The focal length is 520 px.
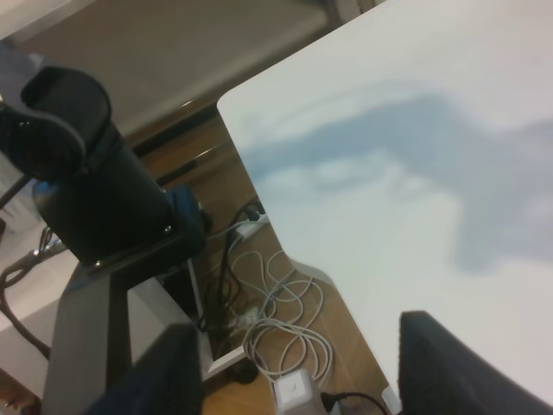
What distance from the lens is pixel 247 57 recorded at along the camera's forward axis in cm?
213.0

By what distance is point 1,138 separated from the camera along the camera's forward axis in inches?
13.17

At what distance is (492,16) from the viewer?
22.00 inches

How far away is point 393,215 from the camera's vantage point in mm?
414

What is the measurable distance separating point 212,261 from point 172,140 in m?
0.911

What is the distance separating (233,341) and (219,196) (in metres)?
0.652

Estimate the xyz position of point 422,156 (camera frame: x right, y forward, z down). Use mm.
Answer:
(123, 450, -45)

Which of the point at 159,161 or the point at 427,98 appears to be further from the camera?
the point at 159,161

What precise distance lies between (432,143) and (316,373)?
76.8 centimetres

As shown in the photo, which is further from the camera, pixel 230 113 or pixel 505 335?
pixel 230 113

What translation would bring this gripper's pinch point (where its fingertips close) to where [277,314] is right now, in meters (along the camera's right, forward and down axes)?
(-0.004, 1.151, 0.226)

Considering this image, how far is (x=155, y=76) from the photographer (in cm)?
207.6

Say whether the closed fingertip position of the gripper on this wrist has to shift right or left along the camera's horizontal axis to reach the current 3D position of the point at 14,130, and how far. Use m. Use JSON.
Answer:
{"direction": "left", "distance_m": 0.169}

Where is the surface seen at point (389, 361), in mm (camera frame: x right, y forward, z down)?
(69, 328, 95)

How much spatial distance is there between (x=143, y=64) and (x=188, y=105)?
24.5 cm

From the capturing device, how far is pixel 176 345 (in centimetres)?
10.3

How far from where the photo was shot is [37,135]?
1.124ft

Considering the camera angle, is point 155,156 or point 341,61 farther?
point 155,156

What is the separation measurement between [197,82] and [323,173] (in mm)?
1762

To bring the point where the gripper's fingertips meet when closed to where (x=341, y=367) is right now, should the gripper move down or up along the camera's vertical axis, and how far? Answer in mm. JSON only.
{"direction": "down", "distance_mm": 300}

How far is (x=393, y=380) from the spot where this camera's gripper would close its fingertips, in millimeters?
222

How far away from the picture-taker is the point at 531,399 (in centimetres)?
8.1

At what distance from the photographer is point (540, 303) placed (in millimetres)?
315

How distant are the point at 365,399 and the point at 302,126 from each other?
0.672 meters

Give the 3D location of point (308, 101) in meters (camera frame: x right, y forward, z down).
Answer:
(0.034, 0.589, -0.119)

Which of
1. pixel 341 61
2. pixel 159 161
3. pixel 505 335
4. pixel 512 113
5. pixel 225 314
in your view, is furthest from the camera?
pixel 159 161

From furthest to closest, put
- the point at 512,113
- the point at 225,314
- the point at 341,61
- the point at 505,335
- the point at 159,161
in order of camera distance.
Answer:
the point at 159,161, the point at 225,314, the point at 341,61, the point at 512,113, the point at 505,335
